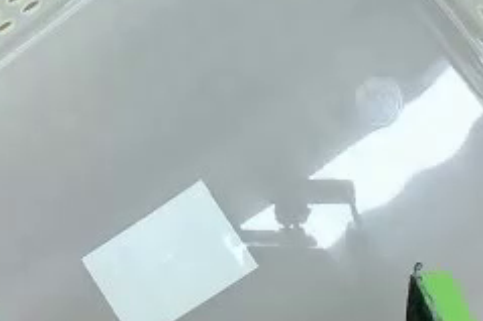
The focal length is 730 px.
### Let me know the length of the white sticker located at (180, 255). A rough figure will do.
5 cm

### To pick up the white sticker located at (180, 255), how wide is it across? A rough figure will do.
3 cm

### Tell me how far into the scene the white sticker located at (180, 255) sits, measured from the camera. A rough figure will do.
24 cm

